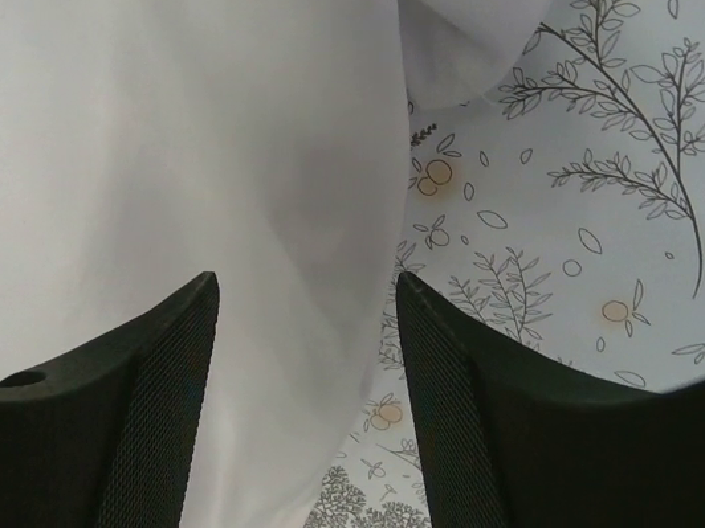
How far the fingers are from the white fabric at pixel (138, 81)? Round it. Answer in a sentence.
The fingertips are 4 inches from the white fabric at pixel (138, 81).

